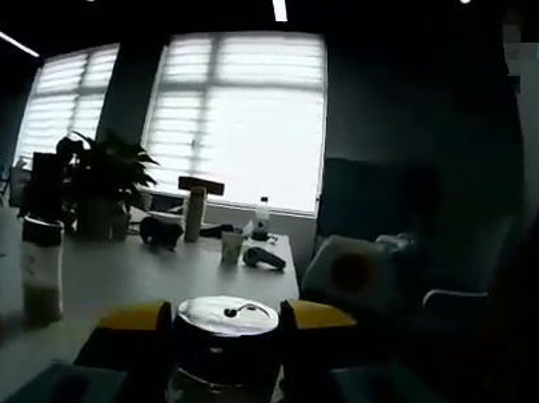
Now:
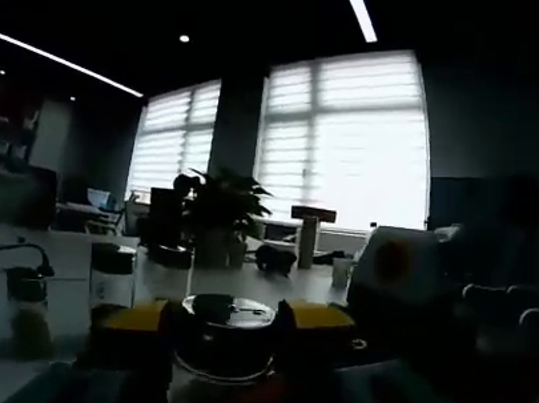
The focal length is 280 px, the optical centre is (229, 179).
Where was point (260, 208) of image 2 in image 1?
[145, 177]
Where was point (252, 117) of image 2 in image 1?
[145, 84]
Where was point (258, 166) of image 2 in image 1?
[147, 135]
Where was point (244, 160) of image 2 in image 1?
[133, 127]
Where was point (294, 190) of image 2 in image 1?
[183, 161]
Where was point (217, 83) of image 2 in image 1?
[115, 47]
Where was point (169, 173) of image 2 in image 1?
[57, 138]
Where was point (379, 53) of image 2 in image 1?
[287, 34]
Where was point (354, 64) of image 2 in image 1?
[258, 41]
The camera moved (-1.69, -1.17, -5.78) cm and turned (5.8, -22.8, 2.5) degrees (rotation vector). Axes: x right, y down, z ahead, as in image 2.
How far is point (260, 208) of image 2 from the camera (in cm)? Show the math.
Same point in image 1: (145, 177)
Lens distortion: small
With the camera's turn undone = (145, 177) rotated by (-5.8, 22.8, -2.5) degrees = (259, 206)
Disparity in y = 206 − 208 = -2 px, too small to triangulate
Depth ≈ 104.0 cm
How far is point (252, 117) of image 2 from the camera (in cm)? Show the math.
Same point in image 1: (145, 84)
Lens distortion: too large to triangulate
Depth ≈ 303.0 cm
